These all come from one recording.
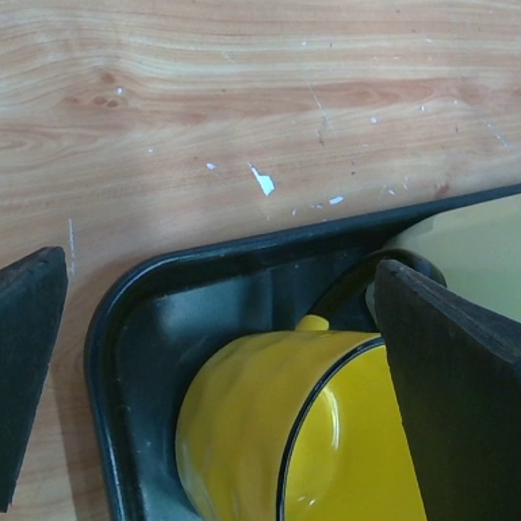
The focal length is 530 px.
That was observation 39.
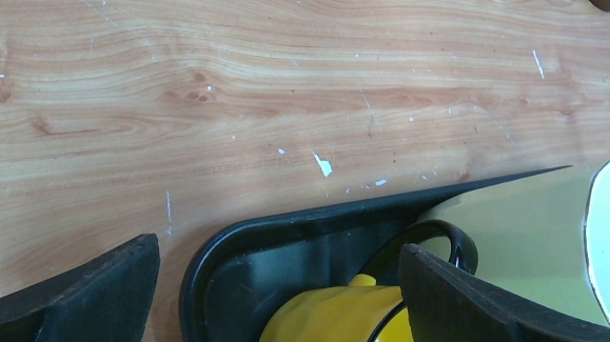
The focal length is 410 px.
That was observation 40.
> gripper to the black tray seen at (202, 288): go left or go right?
Left
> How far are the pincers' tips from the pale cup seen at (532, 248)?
10.8cm
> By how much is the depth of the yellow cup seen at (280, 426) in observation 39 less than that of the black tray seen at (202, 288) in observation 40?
4.8cm
